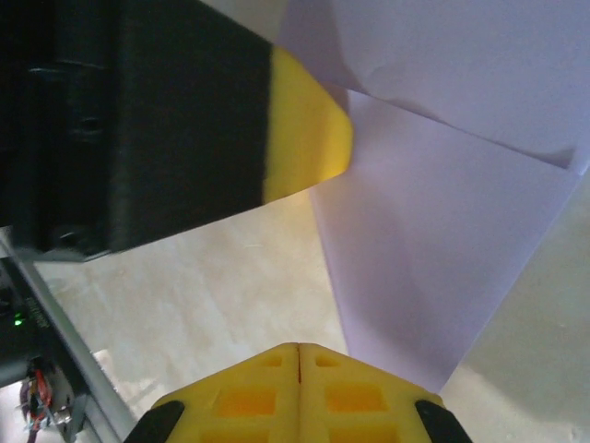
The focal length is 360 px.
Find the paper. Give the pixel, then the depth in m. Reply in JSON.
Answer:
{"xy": [442, 231], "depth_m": 0.099}

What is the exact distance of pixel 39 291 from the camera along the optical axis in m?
0.329

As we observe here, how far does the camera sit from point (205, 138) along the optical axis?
0.077 meters

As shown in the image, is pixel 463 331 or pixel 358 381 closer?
pixel 358 381

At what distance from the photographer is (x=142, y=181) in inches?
2.96

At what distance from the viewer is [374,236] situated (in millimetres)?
112

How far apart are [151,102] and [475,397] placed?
4.31 inches

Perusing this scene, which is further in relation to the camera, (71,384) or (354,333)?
(71,384)

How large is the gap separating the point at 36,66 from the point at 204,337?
135mm

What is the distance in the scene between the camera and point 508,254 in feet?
0.293

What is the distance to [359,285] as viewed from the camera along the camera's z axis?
0.117 m

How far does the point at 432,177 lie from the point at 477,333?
0.044 metres

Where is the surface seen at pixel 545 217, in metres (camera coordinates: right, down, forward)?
(0.058, -0.002, 0.084)

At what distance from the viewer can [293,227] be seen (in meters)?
0.132

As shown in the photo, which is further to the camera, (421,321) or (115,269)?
(115,269)

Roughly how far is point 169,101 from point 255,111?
1.8 centimetres

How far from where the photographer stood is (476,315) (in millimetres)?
96

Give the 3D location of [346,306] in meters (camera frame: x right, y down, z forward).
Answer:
(0.017, 0.027, 0.122)
